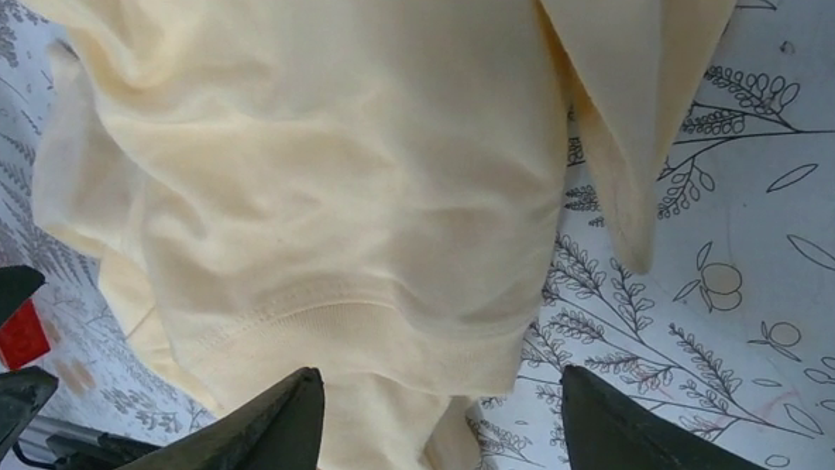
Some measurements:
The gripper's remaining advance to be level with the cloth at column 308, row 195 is 2 inches.
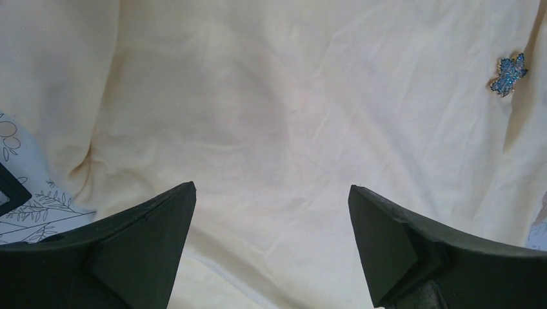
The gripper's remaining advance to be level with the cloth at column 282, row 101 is 4 inches.
